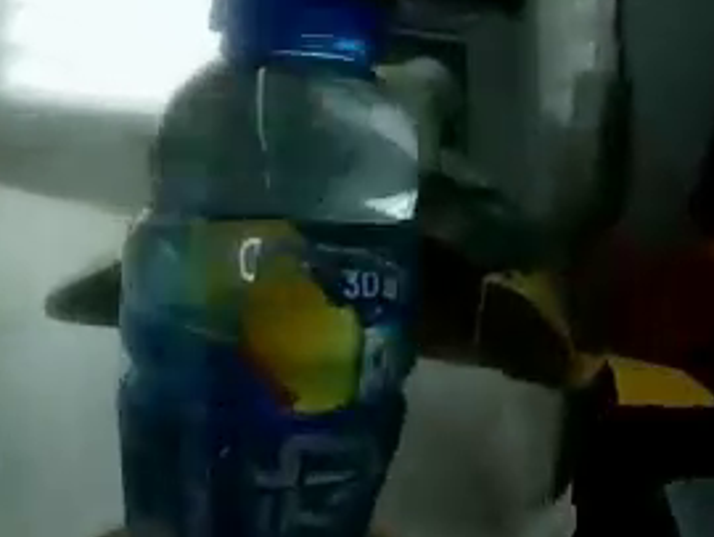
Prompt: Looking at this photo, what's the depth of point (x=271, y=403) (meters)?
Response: That's 0.102 m.

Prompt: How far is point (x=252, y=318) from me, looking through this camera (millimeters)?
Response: It's about 99 mm away.

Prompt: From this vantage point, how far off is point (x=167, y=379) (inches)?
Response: Point (x=167, y=379) sits about 4.2 in away.

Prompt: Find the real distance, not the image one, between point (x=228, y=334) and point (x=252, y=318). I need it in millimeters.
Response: roughly 6 mm

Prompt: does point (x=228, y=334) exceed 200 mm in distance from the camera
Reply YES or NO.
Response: NO

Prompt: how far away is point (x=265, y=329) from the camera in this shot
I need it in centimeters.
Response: About 9.9 cm from the camera.

